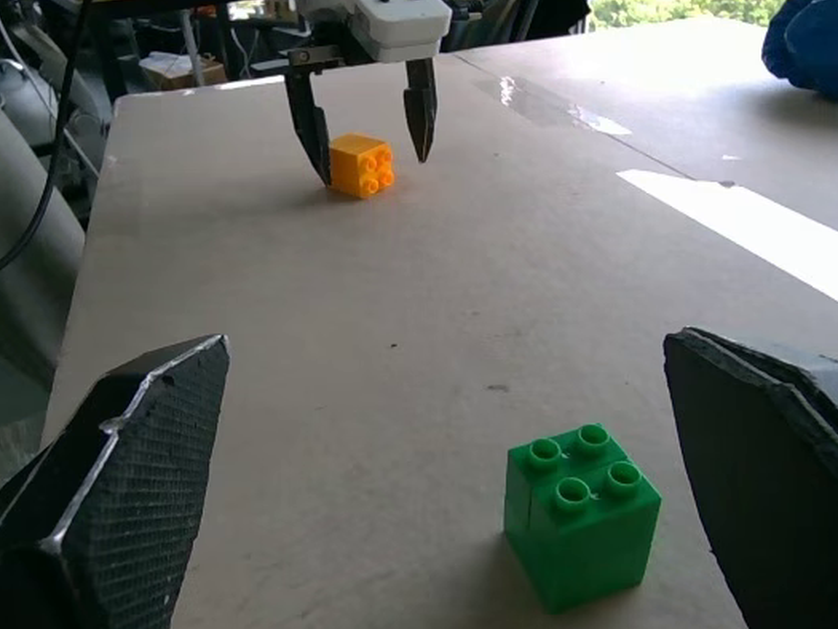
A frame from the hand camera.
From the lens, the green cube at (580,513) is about 16.3 cm away.
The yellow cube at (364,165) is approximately 4.2 cm in width.
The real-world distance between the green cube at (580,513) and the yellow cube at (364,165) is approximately 28.9 cm.
